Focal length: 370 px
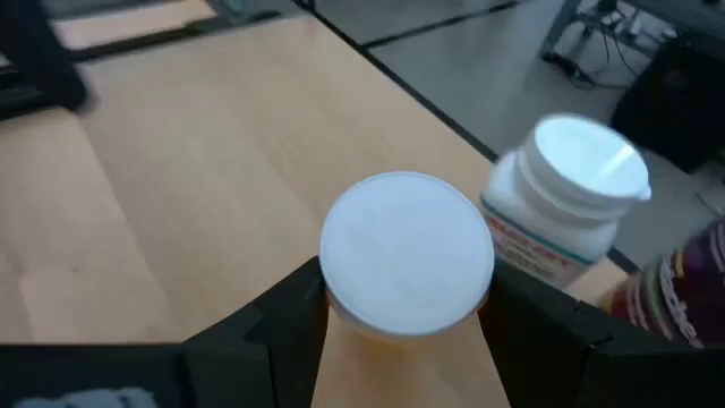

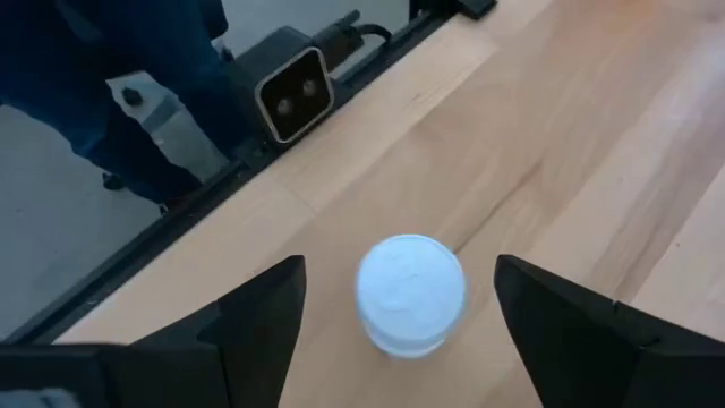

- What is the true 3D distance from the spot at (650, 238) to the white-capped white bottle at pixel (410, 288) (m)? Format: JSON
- {"value_m": 0.143}
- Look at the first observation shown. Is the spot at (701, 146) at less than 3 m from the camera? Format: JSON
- {"value": true}
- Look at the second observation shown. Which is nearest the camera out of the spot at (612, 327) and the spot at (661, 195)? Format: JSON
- {"value": "spot at (612, 327)"}
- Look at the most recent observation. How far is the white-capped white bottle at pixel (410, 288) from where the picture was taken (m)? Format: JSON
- {"value_m": 0.108}
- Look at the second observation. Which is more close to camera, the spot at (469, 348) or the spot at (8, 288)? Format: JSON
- {"value": "spot at (469, 348)"}
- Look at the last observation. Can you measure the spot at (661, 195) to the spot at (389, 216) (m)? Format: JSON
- {"value_m": 0.140}
